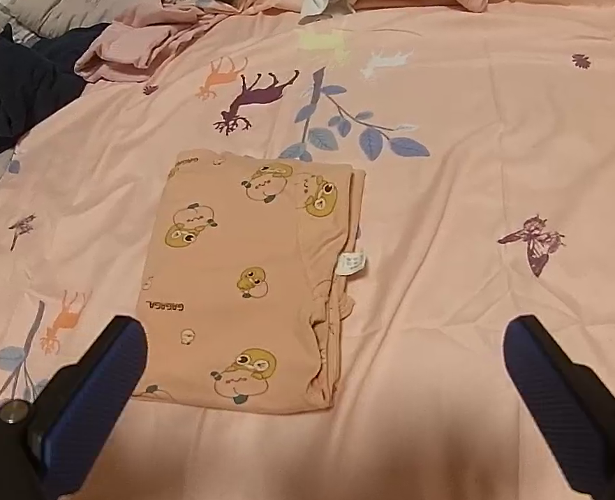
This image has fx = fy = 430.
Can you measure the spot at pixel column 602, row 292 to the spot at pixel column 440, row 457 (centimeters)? Best guess: 17.6 cm.
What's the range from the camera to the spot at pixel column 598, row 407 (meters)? Maybe 0.068 m.
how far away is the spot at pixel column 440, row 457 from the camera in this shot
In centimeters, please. 24.7 cm.
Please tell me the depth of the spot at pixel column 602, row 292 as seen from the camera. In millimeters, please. It's roughly 277 mm from the lens.
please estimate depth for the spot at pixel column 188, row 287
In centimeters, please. Roughly 34.4 cm.
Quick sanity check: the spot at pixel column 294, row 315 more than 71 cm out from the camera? no
